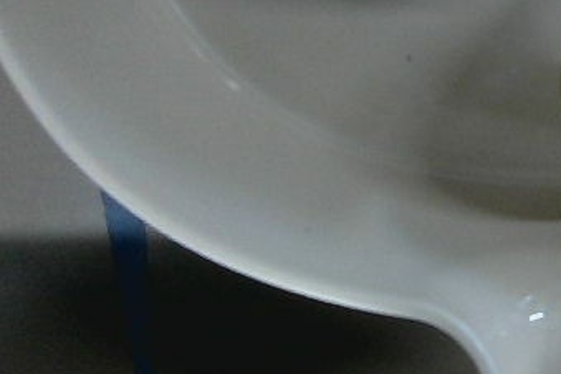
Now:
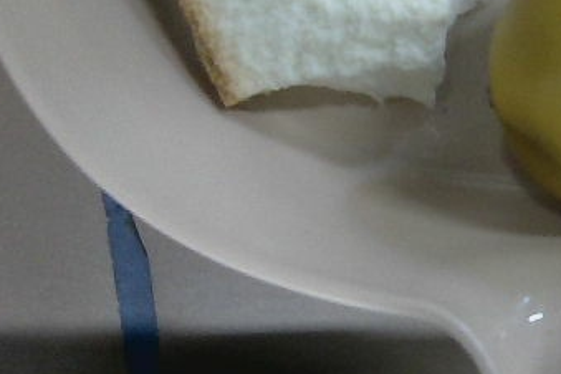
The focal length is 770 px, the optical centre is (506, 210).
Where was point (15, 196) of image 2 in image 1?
out of view
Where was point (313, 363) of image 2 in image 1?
hidden
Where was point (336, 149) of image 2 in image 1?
[326, 37]
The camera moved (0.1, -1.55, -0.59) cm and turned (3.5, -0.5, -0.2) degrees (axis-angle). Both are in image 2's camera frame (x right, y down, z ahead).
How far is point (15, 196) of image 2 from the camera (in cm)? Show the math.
Match in image 1: out of view, so can't triangulate
Estimated depth ~ 20.8 cm
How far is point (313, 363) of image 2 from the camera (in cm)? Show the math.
Match in image 1: hidden, so can't triangulate
Estimated depth ~ 22.6 cm
